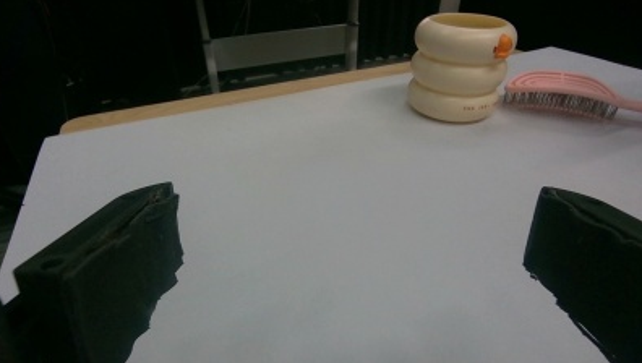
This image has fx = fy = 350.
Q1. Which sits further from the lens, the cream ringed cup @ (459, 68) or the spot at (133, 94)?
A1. the spot at (133, 94)

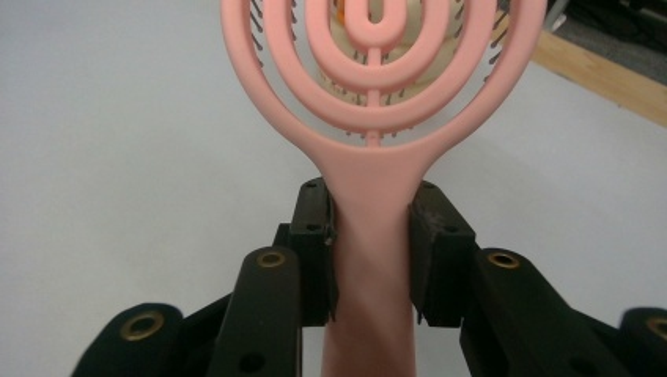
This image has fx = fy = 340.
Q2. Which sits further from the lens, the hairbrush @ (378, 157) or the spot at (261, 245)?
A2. the spot at (261, 245)

